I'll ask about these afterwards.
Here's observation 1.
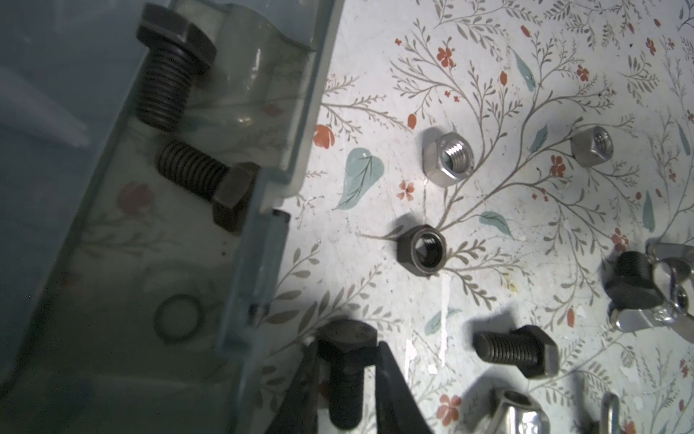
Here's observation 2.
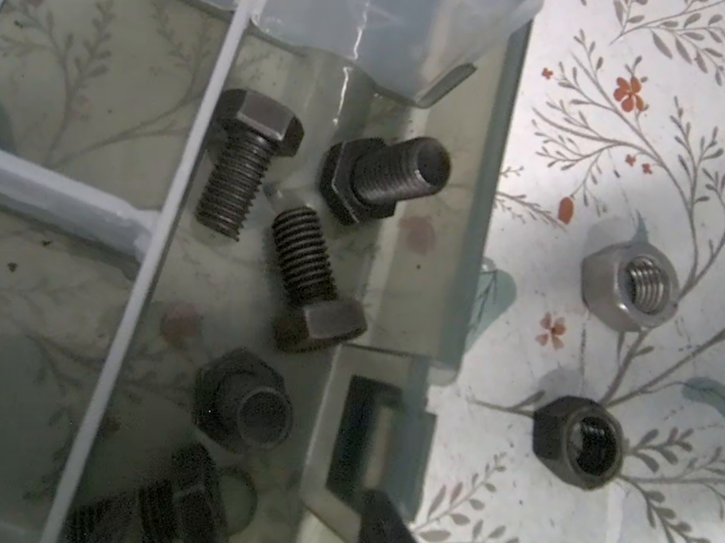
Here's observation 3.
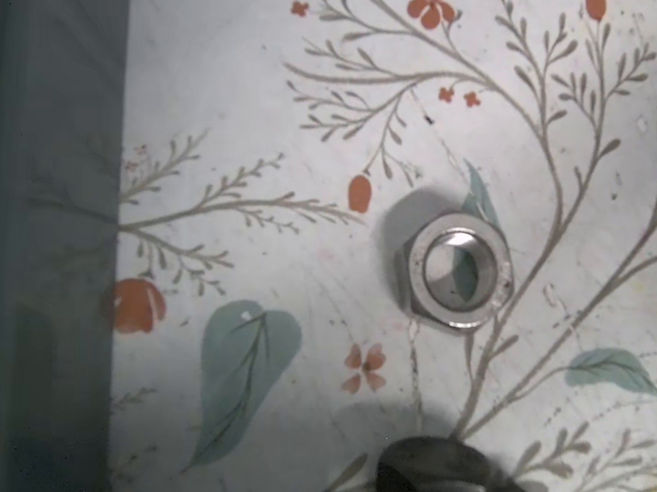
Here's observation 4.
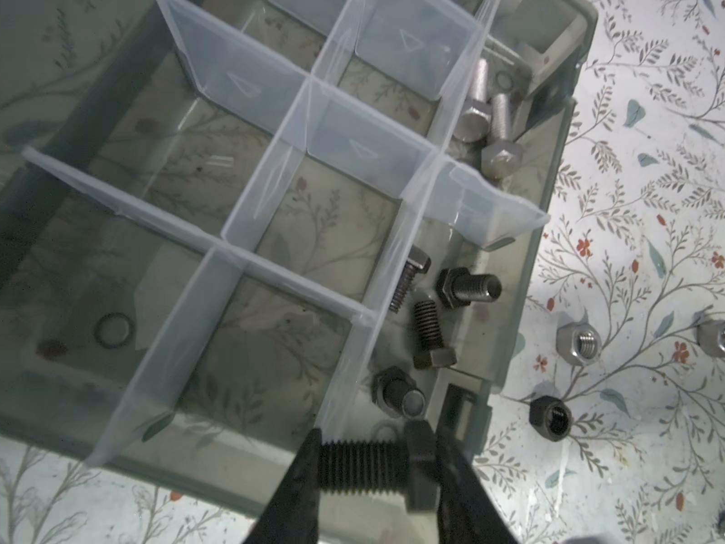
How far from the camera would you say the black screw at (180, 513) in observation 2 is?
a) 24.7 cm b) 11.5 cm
b
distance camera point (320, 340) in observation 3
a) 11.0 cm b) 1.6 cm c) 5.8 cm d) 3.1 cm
a
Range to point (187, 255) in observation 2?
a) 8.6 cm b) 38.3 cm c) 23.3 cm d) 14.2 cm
d
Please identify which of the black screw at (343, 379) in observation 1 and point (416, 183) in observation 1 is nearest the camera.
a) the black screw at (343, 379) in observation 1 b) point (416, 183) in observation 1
a
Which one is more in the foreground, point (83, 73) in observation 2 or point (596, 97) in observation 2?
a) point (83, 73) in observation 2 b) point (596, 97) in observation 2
a
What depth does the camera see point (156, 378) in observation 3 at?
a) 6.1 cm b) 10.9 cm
b
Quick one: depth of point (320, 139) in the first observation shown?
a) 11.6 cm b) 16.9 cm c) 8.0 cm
a
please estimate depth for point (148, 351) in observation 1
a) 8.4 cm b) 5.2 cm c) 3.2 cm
a
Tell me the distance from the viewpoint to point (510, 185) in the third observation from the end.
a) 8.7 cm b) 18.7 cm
b
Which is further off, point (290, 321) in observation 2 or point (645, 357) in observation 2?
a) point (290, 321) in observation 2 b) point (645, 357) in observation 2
b
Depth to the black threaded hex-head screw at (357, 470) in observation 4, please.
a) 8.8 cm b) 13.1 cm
a
